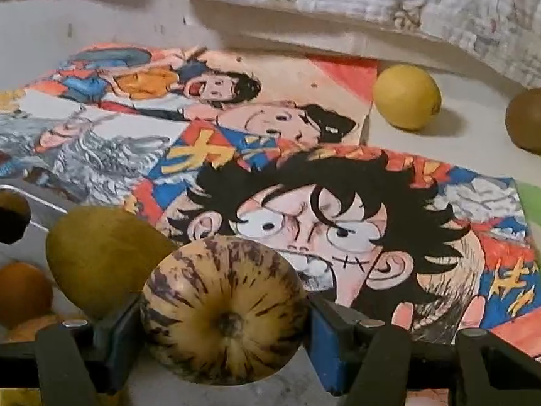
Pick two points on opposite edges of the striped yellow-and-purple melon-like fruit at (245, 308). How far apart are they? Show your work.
Real size ≈ 4.5 cm
Edge pixels: (141, 317), (308, 303)
Apparent size = √((308 − 141)² + (317 − 303)²) = 168 px
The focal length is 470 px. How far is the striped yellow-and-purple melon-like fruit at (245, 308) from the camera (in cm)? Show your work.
Distance from the camera = focal length × real size ÷ apparent size = 470 × 4.5 ÷ 168 = 12.6 cm
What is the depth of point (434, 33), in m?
0.390
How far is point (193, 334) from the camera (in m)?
0.118
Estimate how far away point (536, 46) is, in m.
0.348
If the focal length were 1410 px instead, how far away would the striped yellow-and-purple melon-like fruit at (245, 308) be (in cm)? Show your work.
Distance from the camera = focal length × real size ÷ apparent size = 1410 × 4.5 ÷ 168 = 37.8 cm
